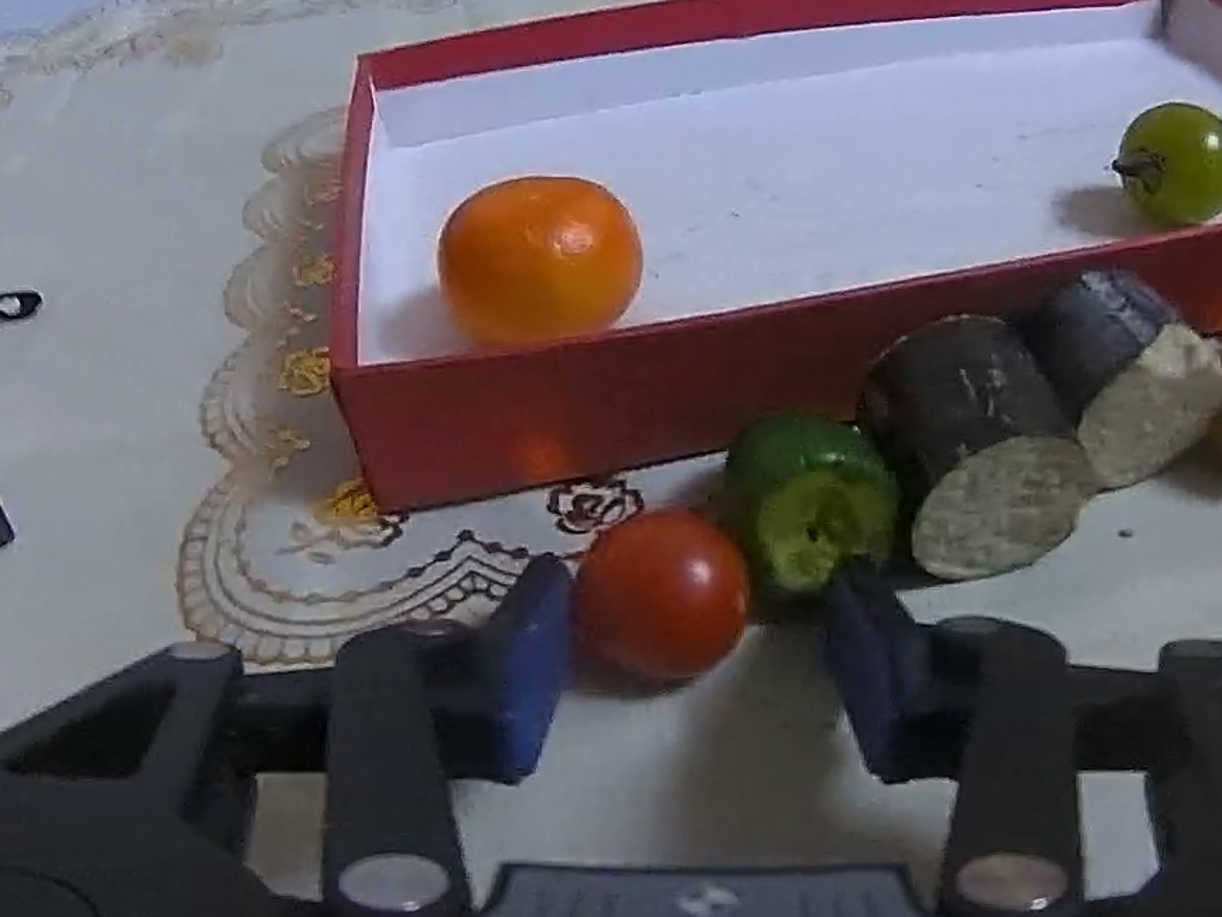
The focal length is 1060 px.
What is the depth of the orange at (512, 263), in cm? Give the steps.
True size ≈ 4.3 cm
Edges: (439, 274), (641, 244)
Apparent size = sqrt((641 - 439)^2 + (274 - 244)^2) = 204 px
Distance from the camera = focal length * true size / apparent size = 1060 * 4.3 / 204 = 22.3 cm
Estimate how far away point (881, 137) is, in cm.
31.9
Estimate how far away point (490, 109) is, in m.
0.336
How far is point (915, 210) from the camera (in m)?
0.279
